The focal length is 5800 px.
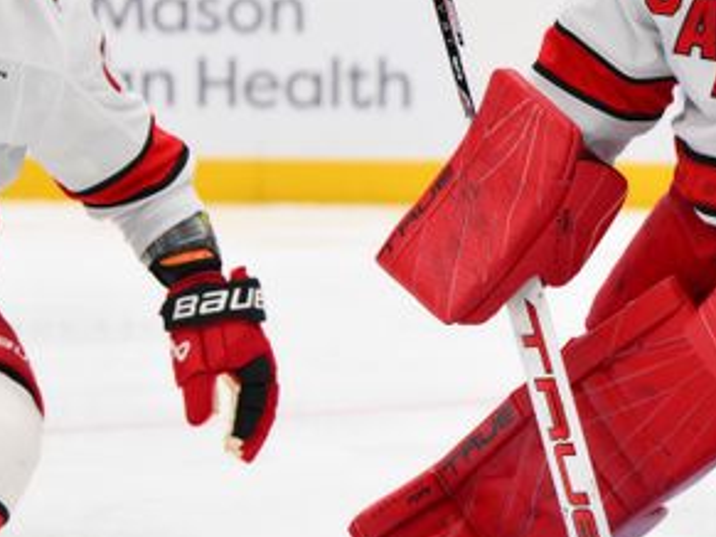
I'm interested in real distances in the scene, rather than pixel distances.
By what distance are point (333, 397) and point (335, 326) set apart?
4.80 feet

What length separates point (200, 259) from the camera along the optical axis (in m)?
6.19

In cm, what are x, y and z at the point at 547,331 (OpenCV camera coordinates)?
(22, 7, 672)

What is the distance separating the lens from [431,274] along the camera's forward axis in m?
6.78

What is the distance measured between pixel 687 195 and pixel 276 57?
343 inches

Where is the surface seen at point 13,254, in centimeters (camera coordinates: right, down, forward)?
(-82, -3, 1377)

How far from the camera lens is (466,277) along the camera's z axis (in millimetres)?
6696

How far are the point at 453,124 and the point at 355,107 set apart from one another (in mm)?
271

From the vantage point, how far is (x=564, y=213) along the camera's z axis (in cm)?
675

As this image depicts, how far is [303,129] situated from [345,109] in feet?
0.41

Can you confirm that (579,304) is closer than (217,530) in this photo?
No

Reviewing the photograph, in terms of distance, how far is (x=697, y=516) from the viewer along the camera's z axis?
843cm

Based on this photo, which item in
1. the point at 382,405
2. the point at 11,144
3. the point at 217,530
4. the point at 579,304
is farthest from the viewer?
the point at 579,304

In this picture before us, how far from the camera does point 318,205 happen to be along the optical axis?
612 inches

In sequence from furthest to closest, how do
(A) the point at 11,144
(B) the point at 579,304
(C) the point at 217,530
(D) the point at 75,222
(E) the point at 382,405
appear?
(D) the point at 75,222
(B) the point at 579,304
(E) the point at 382,405
(C) the point at 217,530
(A) the point at 11,144

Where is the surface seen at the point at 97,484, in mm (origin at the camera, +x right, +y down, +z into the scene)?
(-397, 327, 8839)

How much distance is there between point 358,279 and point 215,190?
8.64 ft

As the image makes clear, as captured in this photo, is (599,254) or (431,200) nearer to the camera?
(431,200)

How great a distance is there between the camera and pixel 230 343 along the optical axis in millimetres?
6069

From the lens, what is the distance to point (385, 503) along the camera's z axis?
23.4 feet

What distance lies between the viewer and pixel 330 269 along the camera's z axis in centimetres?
1332

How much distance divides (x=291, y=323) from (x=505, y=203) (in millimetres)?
5153

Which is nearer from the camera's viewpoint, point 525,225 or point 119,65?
point 525,225
